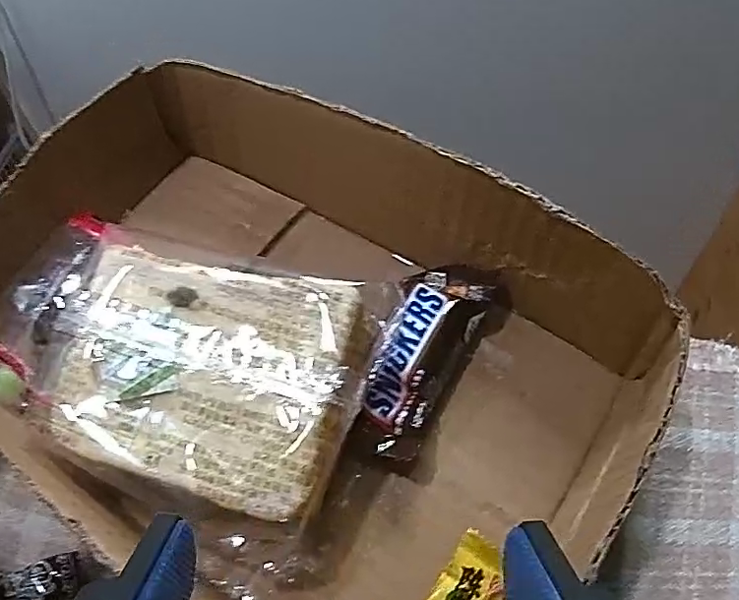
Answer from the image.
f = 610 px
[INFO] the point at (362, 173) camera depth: 24.6 cm
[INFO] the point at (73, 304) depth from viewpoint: 20.9 cm
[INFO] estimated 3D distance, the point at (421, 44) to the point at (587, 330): 47.7 cm
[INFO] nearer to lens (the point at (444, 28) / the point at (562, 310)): the point at (562, 310)
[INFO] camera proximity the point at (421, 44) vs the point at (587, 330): the point at (587, 330)
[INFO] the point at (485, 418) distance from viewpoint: 22.1 cm
